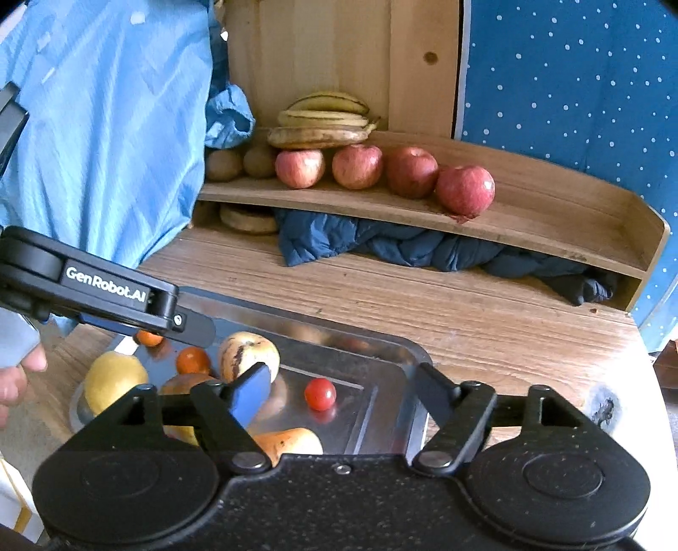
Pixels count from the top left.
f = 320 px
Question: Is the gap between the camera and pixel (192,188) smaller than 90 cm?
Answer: Yes.

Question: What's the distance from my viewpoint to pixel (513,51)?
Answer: 25.8 cm.

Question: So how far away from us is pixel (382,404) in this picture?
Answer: 24.0 cm.

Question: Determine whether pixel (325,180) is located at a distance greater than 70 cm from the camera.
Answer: No.

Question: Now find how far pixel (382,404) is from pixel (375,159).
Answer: 27.6 cm.

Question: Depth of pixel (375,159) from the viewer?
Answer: 35.9 cm.

